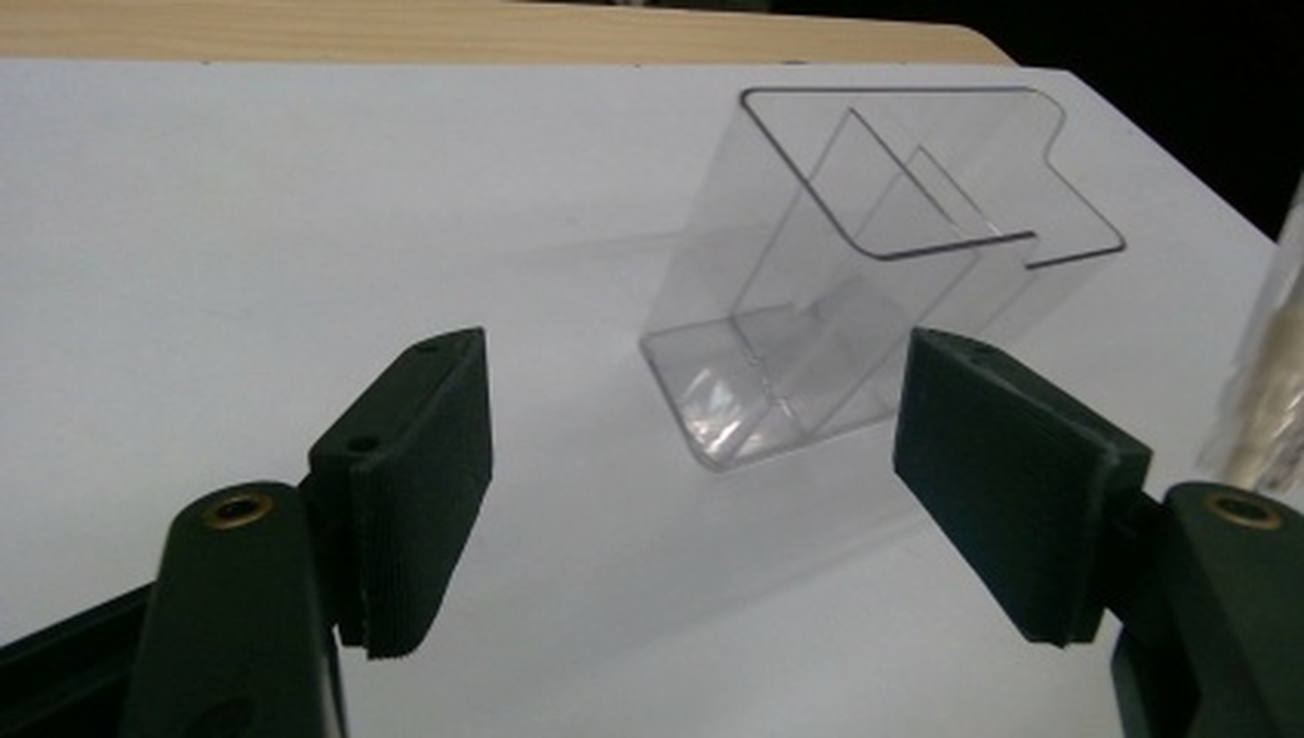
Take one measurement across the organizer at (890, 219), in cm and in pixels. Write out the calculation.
True size ≈ 15.4 cm
Edges: (640, 339), (1051, 143)
Size in pixels = √((1051 − 640)² + (339 − 143)²) = 455 px
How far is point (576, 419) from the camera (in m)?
0.22
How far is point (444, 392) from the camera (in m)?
0.09
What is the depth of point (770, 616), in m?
0.20
